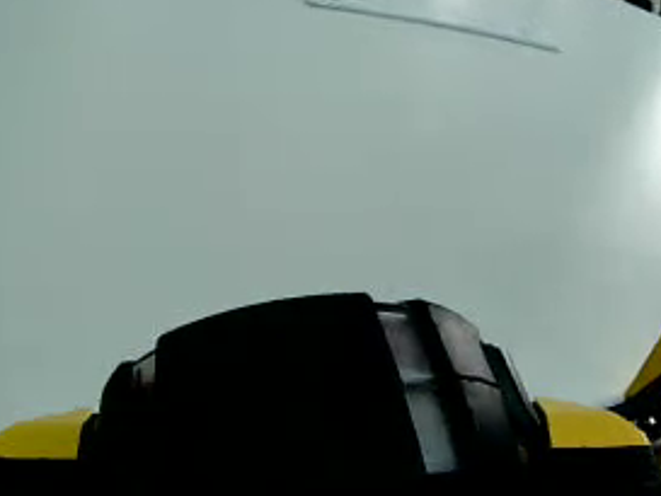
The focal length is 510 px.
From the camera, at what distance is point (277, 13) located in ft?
1.347

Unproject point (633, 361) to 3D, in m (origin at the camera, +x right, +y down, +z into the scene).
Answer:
(0.137, 0.057, 0.204)

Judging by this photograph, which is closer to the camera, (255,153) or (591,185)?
(255,153)

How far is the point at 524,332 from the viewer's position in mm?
206

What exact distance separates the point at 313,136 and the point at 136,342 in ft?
0.511

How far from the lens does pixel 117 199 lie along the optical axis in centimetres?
21.3

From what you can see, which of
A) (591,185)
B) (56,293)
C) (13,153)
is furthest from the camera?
(591,185)

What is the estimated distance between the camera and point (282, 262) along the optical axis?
0.208 m

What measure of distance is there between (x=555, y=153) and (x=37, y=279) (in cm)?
31.2

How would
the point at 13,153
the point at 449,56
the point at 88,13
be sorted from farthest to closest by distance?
the point at 449,56 → the point at 88,13 → the point at 13,153

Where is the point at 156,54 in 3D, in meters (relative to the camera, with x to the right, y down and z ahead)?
(-0.119, -0.127, 0.316)

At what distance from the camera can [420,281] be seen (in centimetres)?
21.6

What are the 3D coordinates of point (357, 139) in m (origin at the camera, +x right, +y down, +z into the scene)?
(0.015, -0.061, 0.285)

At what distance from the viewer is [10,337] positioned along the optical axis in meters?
0.154

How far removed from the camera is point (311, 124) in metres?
0.287

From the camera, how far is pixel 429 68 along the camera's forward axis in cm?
38.1

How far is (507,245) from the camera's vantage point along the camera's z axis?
0.797ft

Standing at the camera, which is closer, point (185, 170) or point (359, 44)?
point (185, 170)

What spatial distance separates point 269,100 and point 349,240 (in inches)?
4.72

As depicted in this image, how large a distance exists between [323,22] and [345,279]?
290 millimetres

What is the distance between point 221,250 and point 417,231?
0.298 feet

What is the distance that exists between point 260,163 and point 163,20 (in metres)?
0.197
